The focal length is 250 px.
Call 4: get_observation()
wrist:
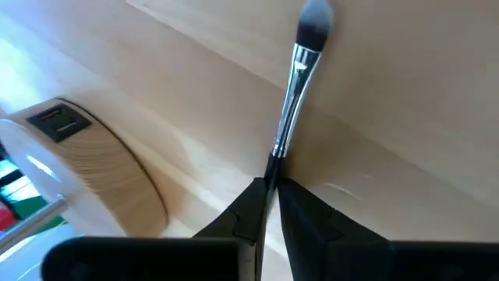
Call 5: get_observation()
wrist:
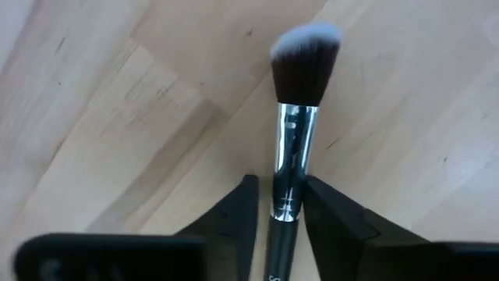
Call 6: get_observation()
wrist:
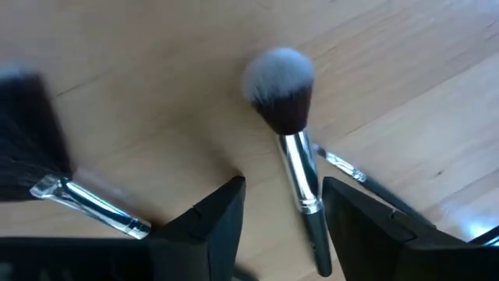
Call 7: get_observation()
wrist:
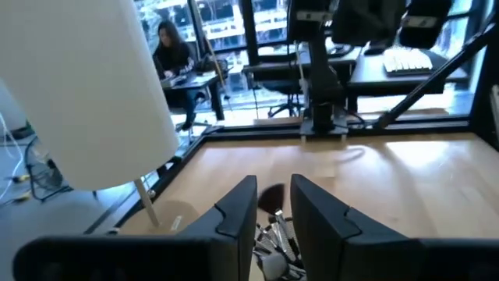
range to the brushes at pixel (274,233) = 11.7 in
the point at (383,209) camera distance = 16.9 in
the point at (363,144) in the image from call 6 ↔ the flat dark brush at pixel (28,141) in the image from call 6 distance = 4.6 in
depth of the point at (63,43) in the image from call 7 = 9.5 in
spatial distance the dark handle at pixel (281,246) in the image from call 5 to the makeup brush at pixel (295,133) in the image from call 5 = 1.8 in
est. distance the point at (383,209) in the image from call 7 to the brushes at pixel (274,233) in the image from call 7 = 9.4 in
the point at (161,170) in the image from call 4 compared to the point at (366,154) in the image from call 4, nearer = the point at (366,154) in the image from call 4
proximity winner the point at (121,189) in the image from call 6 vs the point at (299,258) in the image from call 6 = the point at (121,189) in the image from call 6
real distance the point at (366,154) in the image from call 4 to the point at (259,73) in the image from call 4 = 1.4 in
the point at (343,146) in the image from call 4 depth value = 2.6 in
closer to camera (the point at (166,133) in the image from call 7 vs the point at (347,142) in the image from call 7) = the point at (166,133) in the image from call 7
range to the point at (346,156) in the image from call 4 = 2.7 in
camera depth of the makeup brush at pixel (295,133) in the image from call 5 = 3.4 in
